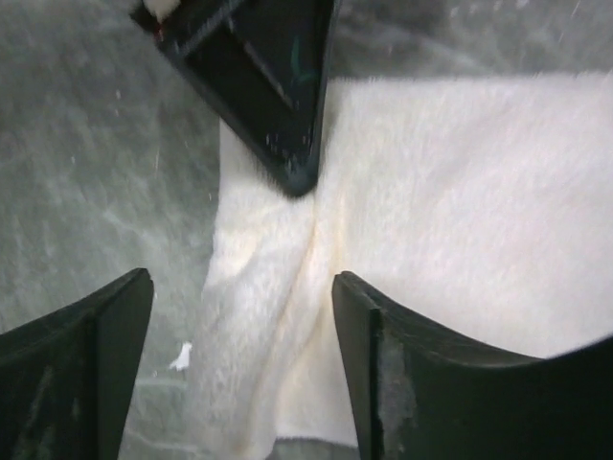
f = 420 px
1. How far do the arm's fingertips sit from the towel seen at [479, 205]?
Around 10.3 cm to the towel seen at [479, 205].
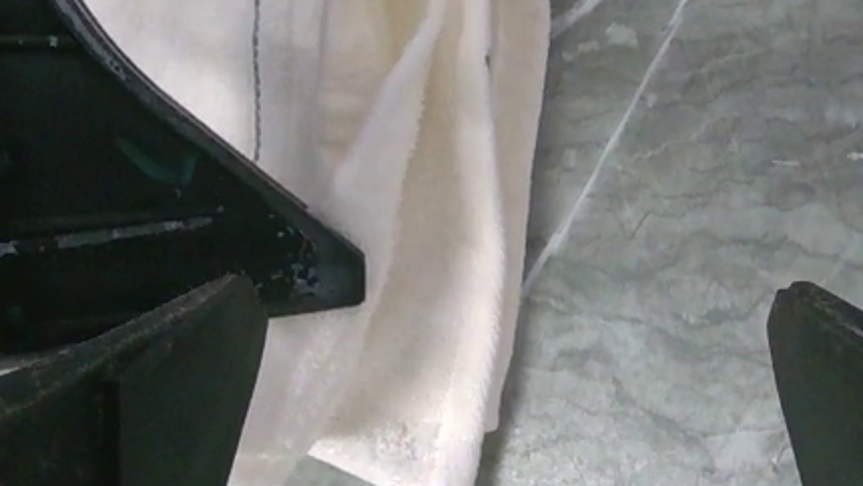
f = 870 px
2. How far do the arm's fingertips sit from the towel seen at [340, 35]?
Around 10.8 cm to the towel seen at [340, 35].
